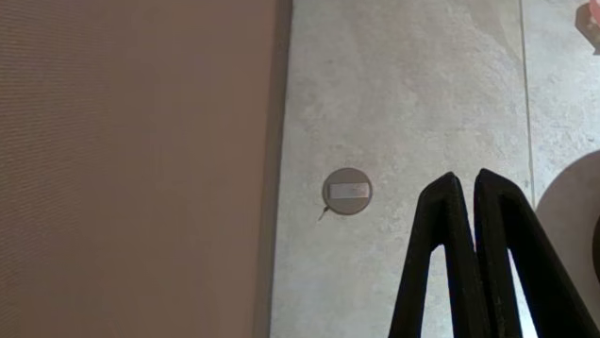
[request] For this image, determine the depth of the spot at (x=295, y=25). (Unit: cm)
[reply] About 83.8 centimeters.
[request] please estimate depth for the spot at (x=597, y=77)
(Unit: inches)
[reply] About 29.8 inches.
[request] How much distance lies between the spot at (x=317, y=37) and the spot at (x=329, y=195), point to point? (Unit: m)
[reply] About 0.217 meters.
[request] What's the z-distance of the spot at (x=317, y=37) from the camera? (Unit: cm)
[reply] About 82.7 centimeters.
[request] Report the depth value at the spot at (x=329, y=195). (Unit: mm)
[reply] About 746 millimeters.
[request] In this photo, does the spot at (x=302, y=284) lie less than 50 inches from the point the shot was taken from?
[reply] Yes.
